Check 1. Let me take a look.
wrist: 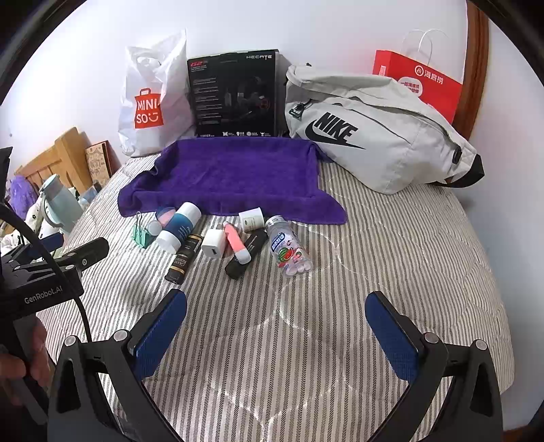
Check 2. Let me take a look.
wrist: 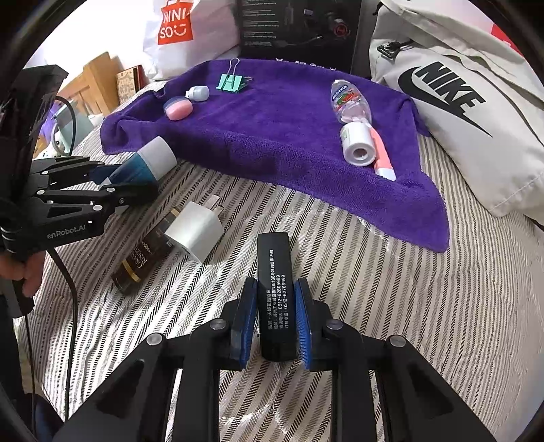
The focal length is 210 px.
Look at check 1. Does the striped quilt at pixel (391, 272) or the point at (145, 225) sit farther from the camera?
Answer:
the point at (145, 225)
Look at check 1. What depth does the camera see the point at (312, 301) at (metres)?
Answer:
around 0.226 meters
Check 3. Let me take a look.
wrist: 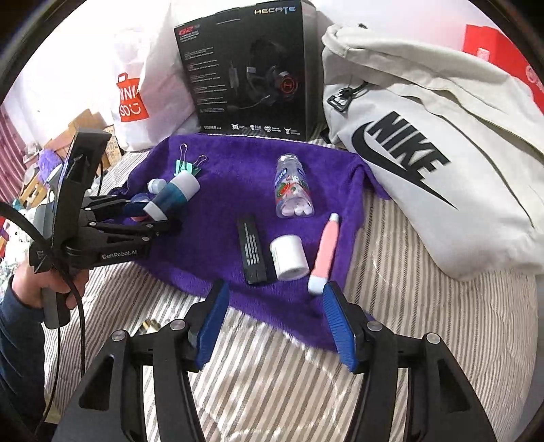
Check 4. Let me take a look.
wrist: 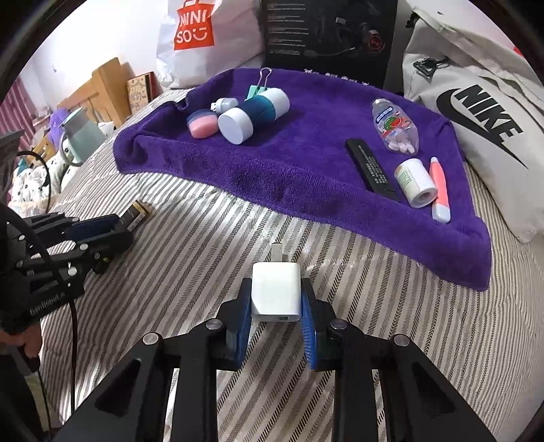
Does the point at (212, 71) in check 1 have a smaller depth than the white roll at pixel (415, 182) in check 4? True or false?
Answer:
false
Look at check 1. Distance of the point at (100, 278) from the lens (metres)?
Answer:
around 0.231 meters
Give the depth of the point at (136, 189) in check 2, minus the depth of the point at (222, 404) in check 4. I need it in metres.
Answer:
0.046 meters
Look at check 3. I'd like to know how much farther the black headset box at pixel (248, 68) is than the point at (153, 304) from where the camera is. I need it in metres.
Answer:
around 0.047 meters
